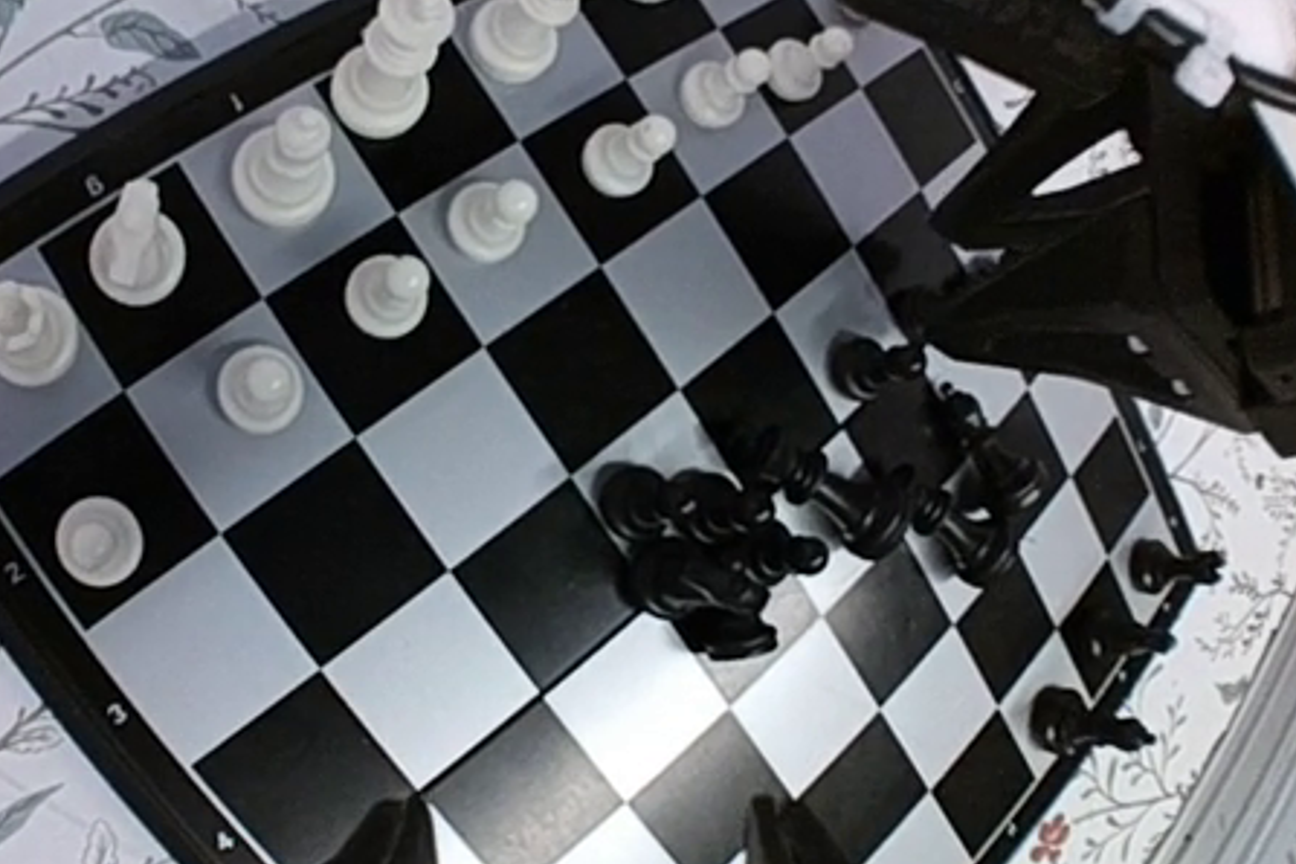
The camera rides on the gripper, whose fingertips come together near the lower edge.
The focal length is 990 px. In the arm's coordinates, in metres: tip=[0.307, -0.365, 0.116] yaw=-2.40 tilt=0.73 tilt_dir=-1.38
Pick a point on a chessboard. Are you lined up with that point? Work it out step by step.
Chessboard: pixel (369, 610)
Going straight down, the gripper lands at: (384, 687)
Error right in the picture ≈ -0.003 m
Error up in the picture ≈ 0.015 m
Picture right, in the arm's axes = (cos(yaw), sin(yaw)) = (cos(-2.40), sin(-2.40)) = (-0.737, -0.675)
Picture up, in the arm's axes = (-sin(yaw), cos(yaw)) = (0.675, -0.737)
Move = error right × picture right + error up × picture up = -0.003 × (-0.737, -0.675) + 0.015 × (0.675, -0.737) = (0.012, -0.009) m
New position = tip + move = (0.307, -0.365) + (0.012, -0.009) = (0.319, -0.374) m
Distance to move = √(0.012² + (-0.009)²) = 0.015 m
Lined up (within 0.02 m)? 0.015 < 0.02, so yes
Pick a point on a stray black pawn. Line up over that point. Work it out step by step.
Stray black pawn: pixel (1155, 566)
Going straight down, the gripper lands at: (384, 687)
Error right in the picture ≈ 0.232 m
Error up in the picture ≈ 0.009 m
Picture right, in the arm's axes = (cos(yaw), sin(yaw)) = (cos(-2.40), sin(-2.40)) = (-0.737, -0.675)
Picture up, in the arm's axes = (-sin(yaw), cos(yaw)) = (0.675, -0.737)
Move = error right × picture right + error up × picture up = 0.232 × (-0.737, -0.675) + 0.009 × (0.675, -0.737) = (-0.165, -0.163) m
New position = tip + move = (0.307, -0.365) + (-0.165, -0.163) = (0.142, -0.528) m
Distance to move = √((-0.165)² + (-0.163)²) = 0.232 m
Lined up before moving (within 0.02 m)? 0.232 ≥ 0.02, so no
